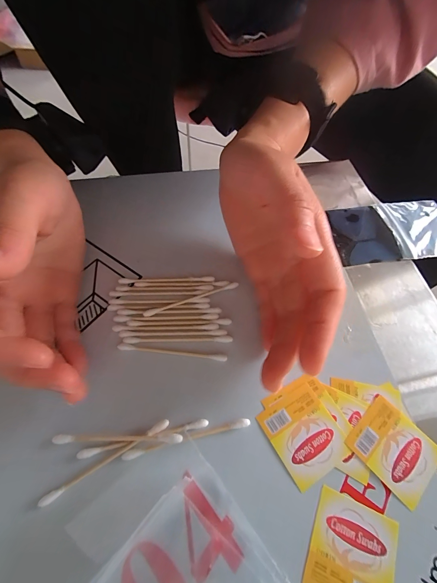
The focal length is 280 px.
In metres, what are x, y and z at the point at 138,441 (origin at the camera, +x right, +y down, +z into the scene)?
(-0.044, 0.083, 0.152)

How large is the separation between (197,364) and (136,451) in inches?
2.28

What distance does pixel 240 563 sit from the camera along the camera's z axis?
0.130 m

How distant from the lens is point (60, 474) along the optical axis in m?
0.146

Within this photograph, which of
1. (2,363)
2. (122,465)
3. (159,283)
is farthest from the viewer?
(159,283)

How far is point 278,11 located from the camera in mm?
314

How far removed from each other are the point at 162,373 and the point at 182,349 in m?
0.019

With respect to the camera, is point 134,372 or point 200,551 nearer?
point 200,551

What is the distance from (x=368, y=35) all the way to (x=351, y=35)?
0.013 metres

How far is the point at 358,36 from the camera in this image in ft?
0.695

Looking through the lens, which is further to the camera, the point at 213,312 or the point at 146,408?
the point at 213,312

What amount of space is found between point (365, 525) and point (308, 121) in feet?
0.826

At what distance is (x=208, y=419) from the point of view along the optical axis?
161mm

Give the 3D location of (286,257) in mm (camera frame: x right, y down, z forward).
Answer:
(41, -21, 167)

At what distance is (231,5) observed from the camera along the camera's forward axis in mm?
300

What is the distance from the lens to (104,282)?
209mm

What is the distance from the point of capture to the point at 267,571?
12.8cm

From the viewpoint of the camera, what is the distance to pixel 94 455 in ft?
0.492

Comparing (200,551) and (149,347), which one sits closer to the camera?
(200,551)

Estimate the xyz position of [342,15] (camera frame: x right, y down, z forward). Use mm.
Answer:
(94, -210, 211)

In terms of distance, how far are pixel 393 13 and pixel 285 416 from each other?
0.301 m

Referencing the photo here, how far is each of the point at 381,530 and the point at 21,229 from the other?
0.227m

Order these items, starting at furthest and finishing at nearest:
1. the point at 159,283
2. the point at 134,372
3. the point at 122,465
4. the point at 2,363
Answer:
1. the point at 159,283
2. the point at 134,372
3. the point at 122,465
4. the point at 2,363
